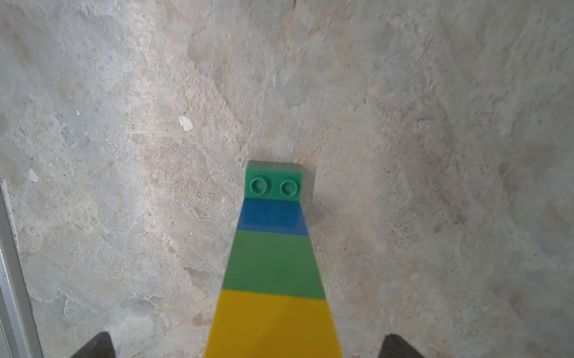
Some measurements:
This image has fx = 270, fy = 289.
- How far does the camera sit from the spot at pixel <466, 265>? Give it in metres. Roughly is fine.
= 0.19
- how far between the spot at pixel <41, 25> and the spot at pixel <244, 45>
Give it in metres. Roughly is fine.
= 0.11
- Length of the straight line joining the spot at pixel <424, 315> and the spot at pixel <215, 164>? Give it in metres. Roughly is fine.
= 0.18
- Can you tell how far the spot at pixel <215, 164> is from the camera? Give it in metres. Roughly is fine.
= 0.16
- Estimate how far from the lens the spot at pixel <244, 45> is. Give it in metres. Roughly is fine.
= 0.15
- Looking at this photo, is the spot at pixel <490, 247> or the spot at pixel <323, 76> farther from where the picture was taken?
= spot at pixel <490, 247>
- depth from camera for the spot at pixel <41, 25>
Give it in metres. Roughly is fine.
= 0.14
